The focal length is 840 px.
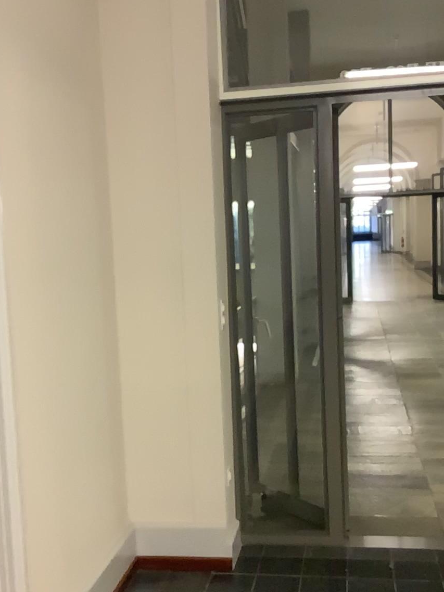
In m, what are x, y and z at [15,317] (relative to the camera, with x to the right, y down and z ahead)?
(-0.66, 0.07, 2.66)

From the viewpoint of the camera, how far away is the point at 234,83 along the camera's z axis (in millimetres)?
4047

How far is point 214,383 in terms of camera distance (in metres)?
3.75

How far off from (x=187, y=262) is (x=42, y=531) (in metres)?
1.44

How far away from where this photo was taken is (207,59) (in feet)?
12.6

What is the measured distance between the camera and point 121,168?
3744mm

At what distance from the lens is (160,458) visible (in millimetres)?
3845

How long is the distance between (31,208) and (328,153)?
1660 mm

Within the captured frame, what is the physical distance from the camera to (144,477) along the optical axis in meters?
3.86

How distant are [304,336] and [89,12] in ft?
5.83

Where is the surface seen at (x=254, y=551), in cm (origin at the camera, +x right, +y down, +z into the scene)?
(15, 121, 394)

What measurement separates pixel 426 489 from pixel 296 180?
1.94 metres

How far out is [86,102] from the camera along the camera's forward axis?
3631 mm

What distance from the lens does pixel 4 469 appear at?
2414mm

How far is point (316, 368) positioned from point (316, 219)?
0.71 m

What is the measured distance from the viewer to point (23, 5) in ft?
9.37

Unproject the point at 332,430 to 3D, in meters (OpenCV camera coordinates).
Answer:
(0.53, 0.65, 4.04)
